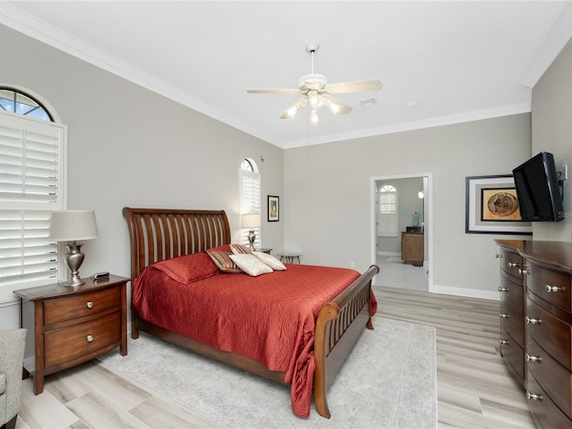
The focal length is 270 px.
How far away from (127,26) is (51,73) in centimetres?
85

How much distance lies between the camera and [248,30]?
2.51 m

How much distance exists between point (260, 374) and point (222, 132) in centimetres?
364

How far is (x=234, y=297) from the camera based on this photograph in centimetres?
236

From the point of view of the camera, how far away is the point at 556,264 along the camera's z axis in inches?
56.6

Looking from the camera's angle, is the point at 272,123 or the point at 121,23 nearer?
the point at 121,23

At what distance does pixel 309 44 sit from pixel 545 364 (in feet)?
9.83

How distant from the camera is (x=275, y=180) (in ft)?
20.0

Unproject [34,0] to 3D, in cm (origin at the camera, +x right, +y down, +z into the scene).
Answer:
(-203, -173, 211)

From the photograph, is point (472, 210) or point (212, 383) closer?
point (212, 383)

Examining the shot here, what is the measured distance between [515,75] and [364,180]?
8.64 feet

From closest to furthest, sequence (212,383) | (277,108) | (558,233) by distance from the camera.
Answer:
(212,383) < (558,233) < (277,108)

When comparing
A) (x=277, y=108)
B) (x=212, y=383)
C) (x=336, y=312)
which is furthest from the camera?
(x=277, y=108)

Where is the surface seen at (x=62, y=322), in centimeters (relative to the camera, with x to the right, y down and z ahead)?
(-181, 88, 213)

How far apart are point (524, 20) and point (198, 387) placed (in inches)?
166

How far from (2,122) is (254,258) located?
8.72ft

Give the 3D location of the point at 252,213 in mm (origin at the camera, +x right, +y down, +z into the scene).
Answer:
(-626, -9, 4934)

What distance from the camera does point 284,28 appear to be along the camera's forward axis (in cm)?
249

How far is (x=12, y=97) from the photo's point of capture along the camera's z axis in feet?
7.48

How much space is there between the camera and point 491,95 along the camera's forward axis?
160 inches

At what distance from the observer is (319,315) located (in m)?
1.90

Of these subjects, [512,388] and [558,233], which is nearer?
[512,388]

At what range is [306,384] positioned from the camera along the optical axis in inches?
73.7
